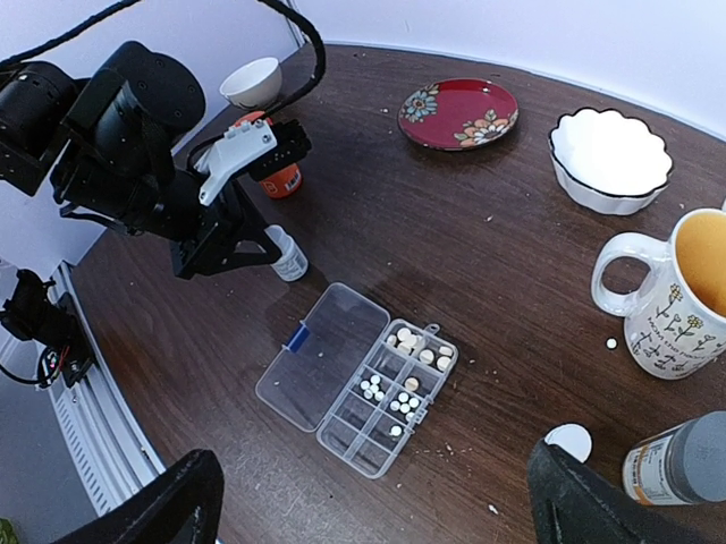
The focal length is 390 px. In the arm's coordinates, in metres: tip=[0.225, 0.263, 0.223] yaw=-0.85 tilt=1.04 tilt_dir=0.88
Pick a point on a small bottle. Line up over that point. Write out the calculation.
Small bottle: at (676, 467)
Spot straight below the gripper: (449, 490)
Error right in the image ≈ 0.139 m
Error up in the image ≈ -0.017 m (measured parallel to the ground, though from here the point appears above the landing spot)
Image right, in the arm's axes = (cos(yaw), sin(yaw)) = (cos(-0.85), sin(-0.85)) = (0.660, -0.751)
Image up, in the arm's axes = (-sin(yaw), cos(yaw)) = (0.751, 0.660)
Move = error right · image right + error up · image up = 0.139 · (0.660, -0.751) + (-0.017) · (0.751, 0.660) = (0.079, -0.116) m
Goal = tip + move = (0.225, 0.263) + (0.079, -0.116) = (0.304, 0.147) m
Length of the move = √(0.079² + (-0.116)²) = 0.140 m
Already lined up (within 0.02 m)? 0.140 ≥ 0.02, so no
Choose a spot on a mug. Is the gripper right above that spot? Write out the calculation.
Mug: at (674, 314)
Spot straight below the gripper: (449, 490)
Error right in the image ≈ 0.167 m
Error up in the image ≈ 0.075 m
Image right, in the arm's axes = (cos(yaw), sin(yaw)) = (cos(-0.85), sin(-0.85)) = (0.660, -0.751)
Image up, in the arm's axes = (-sin(yaw), cos(yaw)) = (0.751, 0.660)
Move = error right · image right + error up · image up = 0.167 · (0.660, -0.751) + 0.075 · (0.751, 0.660) = (0.167, -0.076) m
Goal = tip + move = (0.225, 0.263) + (0.167, -0.076) = (0.392, 0.187) m
Length of the move = √(0.167² + (-0.076)²) = 0.183 m
Lined up (within 0.02 m)? 0.183 ≥ 0.02, so no
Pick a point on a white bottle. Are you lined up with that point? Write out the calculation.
White bottle: at (290, 266)
Spot straight below the gripper: (449, 490)
Error right in the image ≈ -0.132 m
Error up in the image ≈ 0.215 m
Image right, in the arm's axes = (cos(yaw), sin(yaw)) = (cos(-0.85), sin(-0.85)) = (0.660, -0.751)
Image up, in the arm's axes = (-sin(yaw), cos(yaw)) = (0.751, 0.660)
Move = error right · image right + error up · image up = -0.132 · (0.660, -0.751) + 0.215 · (0.751, 0.660) = (0.074, 0.241) m
Goal = tip + move = (0.225, 0.263) + (0.074, 0.241) = (0.299, 0.504) m
Length of the move = √(0.074² + 0.241²) = 0.252 m
Lined up (within 0.02 m)? 0.252 ≥ 0.02, so no
